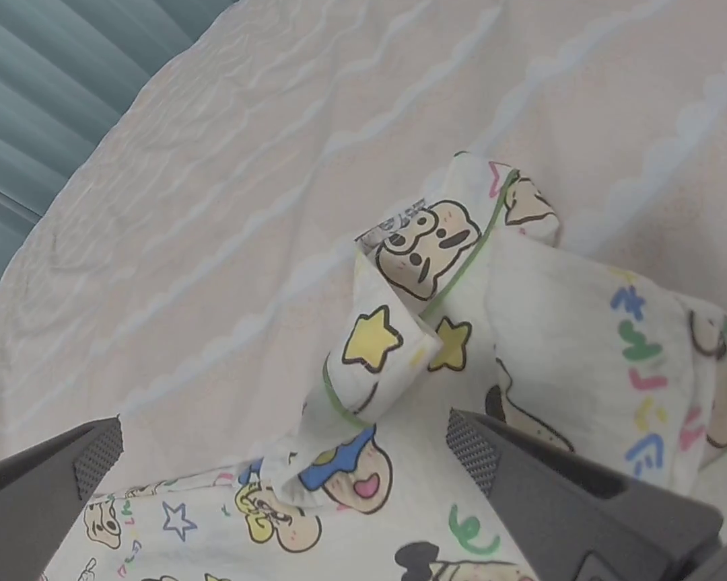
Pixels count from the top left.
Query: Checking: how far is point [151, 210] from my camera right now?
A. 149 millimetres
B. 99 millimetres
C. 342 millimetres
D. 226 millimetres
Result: C. 342 millimetres
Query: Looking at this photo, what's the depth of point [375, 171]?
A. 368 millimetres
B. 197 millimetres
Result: B. 197 millimetres
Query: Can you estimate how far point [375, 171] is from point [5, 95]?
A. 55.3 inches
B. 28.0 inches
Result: A. 55.3 inches
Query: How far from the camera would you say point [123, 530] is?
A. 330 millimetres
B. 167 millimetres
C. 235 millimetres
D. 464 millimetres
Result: B. 167 millimetres
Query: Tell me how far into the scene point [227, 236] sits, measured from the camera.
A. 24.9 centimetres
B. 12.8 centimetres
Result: A. 24.9 centimetres
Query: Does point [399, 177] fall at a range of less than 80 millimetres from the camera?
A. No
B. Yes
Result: A. No
